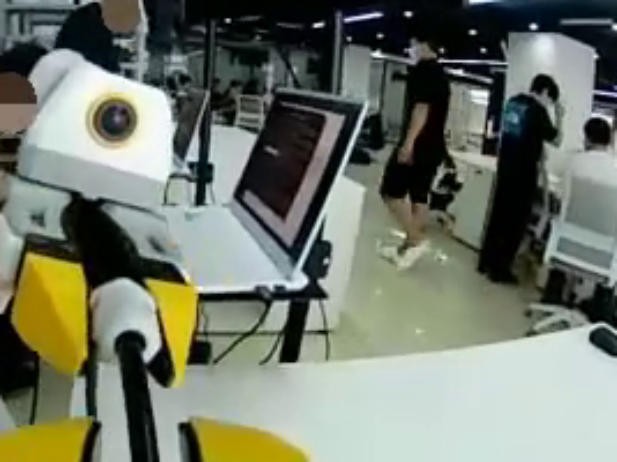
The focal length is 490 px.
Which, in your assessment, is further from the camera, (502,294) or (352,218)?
(502,294)

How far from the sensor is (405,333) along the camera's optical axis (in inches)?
98.85

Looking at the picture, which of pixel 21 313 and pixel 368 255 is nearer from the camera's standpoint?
pixel 21 313

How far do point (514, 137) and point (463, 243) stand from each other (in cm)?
122.5

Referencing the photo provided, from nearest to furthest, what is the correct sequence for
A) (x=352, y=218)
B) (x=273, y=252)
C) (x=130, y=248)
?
(x=130, y=248) < (x=273, y=252) < (x=352, y=218)

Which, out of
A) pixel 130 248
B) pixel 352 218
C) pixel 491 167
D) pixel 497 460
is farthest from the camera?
pixel 491 167

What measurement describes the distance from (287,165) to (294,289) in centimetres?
20.2

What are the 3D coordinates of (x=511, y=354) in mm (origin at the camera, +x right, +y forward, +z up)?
(398, 844, -226)

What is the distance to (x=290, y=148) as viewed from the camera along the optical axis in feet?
2.443

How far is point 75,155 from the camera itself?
0.209 m

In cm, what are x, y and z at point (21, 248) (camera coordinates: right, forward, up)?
(-11.1, 16.7, -0.8)

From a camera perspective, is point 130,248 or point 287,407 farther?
point 287,407

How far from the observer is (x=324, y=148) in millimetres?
650

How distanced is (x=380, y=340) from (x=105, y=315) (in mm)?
2360

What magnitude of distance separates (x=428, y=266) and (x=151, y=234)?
350.5 cm

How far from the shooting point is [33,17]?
11.514 feet

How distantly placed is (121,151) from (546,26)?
6395mm

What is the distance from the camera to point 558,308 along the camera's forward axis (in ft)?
9.318

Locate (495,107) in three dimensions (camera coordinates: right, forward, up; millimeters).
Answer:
(2305, 5370, 1368)

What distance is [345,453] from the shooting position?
53.8 centimetres

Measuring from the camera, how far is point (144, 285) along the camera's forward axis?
0.582 feet

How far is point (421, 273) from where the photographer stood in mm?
3433

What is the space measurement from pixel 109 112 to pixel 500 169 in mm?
3593
